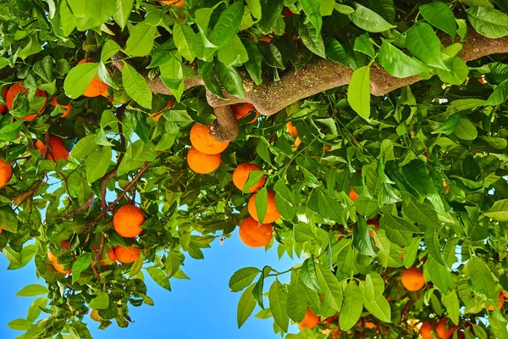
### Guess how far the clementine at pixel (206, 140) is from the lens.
It's about 5.8 ft away.

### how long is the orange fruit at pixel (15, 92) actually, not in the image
About 0.3 ft, I think.

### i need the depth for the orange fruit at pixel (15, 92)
Close to 5.9 ft.

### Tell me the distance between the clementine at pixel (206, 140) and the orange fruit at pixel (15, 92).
Estimated: 1.3 ft.

